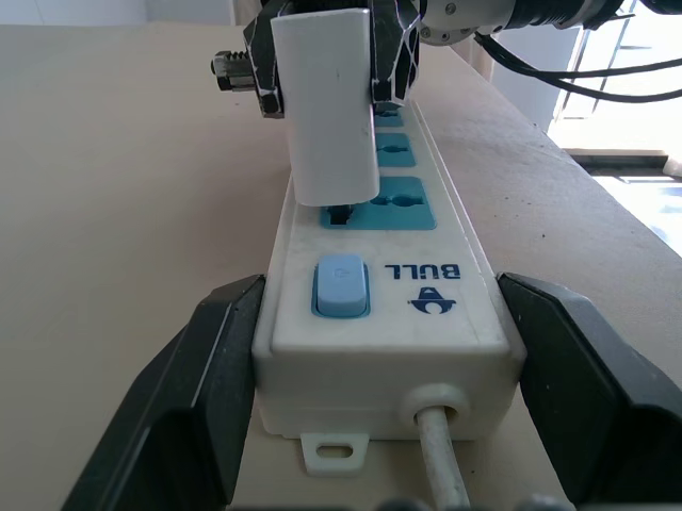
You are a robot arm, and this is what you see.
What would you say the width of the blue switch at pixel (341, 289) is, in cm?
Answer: 1.2 cm
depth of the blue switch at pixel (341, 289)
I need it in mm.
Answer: 93 mm.
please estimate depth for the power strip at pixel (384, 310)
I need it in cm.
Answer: Around 9.2 cm.
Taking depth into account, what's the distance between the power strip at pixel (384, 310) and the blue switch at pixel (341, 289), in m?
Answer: They're about 0.010 m apart.
